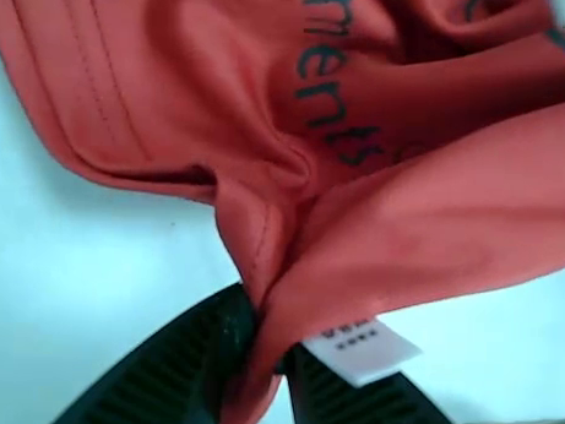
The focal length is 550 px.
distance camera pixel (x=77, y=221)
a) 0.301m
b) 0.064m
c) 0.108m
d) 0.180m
d
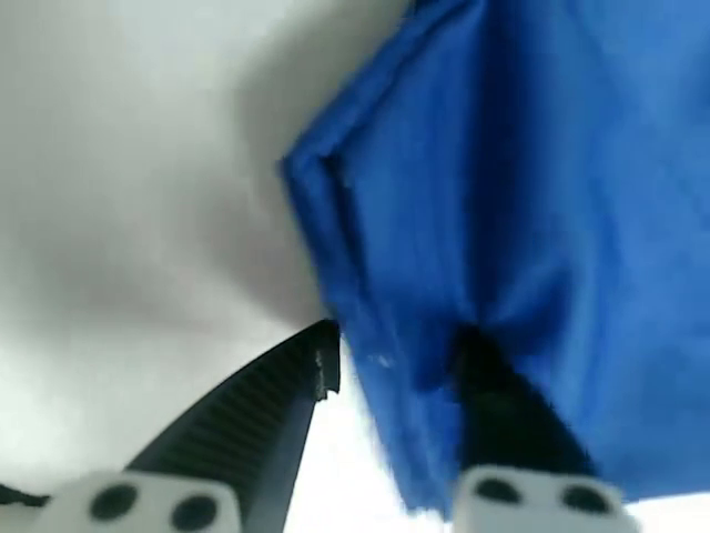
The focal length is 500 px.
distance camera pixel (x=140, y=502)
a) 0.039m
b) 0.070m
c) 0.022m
b
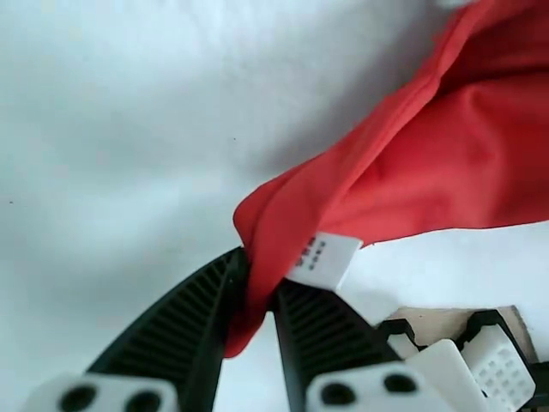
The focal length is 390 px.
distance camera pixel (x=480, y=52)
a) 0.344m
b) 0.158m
b
